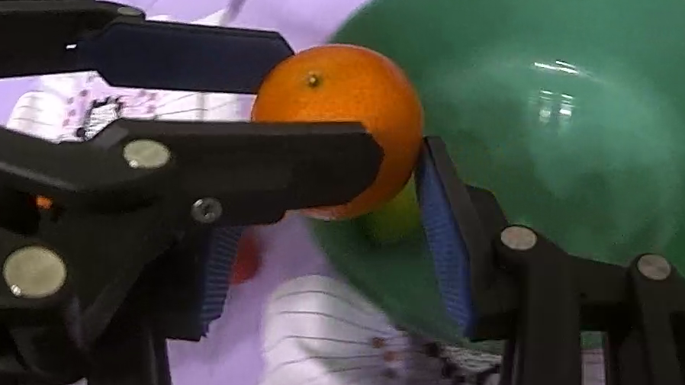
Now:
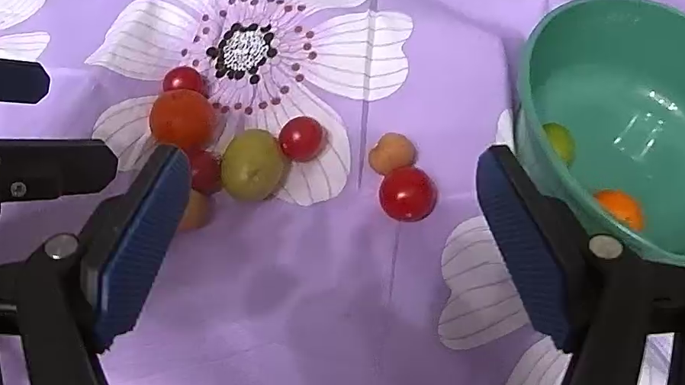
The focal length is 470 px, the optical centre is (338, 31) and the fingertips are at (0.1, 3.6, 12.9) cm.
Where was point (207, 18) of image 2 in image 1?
[73, 100]
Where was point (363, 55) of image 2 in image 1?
[198, 107]
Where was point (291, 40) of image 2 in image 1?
[136, 105]
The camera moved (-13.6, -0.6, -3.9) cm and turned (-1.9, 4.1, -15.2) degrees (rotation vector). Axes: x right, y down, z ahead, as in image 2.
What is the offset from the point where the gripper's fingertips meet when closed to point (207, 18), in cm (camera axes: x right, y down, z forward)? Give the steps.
Same point in image 1: (73, 100)
Lens distortion: too large to triangulate
Estimated depth ≈ 34.9 cm
Right of the camera ≈ -10.0 cm
Down from the camera ≈ -1.0 cm
Offset = (right, down, depth) − fingertips = (-10.0, -1.0, 34.9) − (0.1, 3.6, 12.9) = (-10.1, -4.6, 22.0) cm
Is that point where the fingertips would close? no
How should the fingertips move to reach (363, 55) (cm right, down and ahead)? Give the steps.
Same point in image 1: (198, 107)
Lens distortion: small
Corrected for the turn = (198, 107) rotated by (1.9, -4.1, 15.2) degrees = (148, 48)
Shift in x = 148 − 363 = -215 px
Pixels from centre = 148 − 338 = -190 px
Depth = (focal length × move right − pixels from centre × move ahead) ÷ shift = (470 × (-13.6) − (-190) × (-3.9)) ÷ (-215) = (-6392 − 741) ÷ (-215) = -7133 ÷ (-215) = 33.2 cm
Right of the camera = (x − centre x) × depth ÷ focal length = (363 − 338) × 33.2 ÷ 470 = 1.8 cm
Down from the camera = (y − centre y) × depth ÷ focal length = (55 − 31) × 33.2 ÷ 470 = 1.7 cm
Offset = (right, down, depth) − fingertips = (1.8, 1.7, 33.2) − (0.1, 3.6, 12.9) = (1.7, -1.9, 20.3) cm
Is that point where the fingertips would close? no
